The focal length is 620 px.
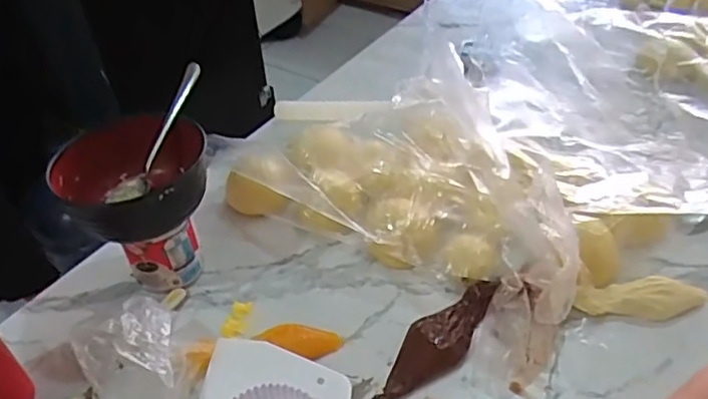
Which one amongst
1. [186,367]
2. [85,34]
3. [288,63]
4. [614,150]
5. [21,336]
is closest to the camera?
[186,367]

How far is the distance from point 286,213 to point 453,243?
0.586 ft

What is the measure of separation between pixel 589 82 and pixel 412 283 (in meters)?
0.368

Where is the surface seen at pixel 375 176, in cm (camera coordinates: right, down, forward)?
(2.3, -2.4, 64.7)

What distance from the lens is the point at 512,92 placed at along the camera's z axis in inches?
30.51

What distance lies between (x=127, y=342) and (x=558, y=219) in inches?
14.72

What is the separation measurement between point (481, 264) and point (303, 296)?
18.1 cm

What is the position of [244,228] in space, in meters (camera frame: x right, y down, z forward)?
(-0.123, 0.032, 0.693)

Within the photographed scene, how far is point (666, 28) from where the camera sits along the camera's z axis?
91.1 centimetres

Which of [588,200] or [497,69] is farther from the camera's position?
[497,69]

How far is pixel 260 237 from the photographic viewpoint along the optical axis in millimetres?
678

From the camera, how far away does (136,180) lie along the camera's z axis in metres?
0.599

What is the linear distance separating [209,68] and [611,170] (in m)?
1.148

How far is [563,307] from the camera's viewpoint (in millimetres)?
537

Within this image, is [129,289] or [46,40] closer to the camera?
[129,289]

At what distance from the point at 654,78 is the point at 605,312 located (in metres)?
0.405

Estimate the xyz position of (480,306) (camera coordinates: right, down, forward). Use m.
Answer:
(0.120, 0.101, 0.584)

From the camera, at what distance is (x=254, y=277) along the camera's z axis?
646mm

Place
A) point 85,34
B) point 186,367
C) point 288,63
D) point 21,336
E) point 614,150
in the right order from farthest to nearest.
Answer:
point 288,63 → point 85,34 → point 614,150 → point 21,336 → point 186,367

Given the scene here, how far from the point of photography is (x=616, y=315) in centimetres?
57.6

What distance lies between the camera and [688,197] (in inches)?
24.77

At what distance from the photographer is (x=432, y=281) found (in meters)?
0.624

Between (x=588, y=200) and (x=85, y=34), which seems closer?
(x=588, y=200)
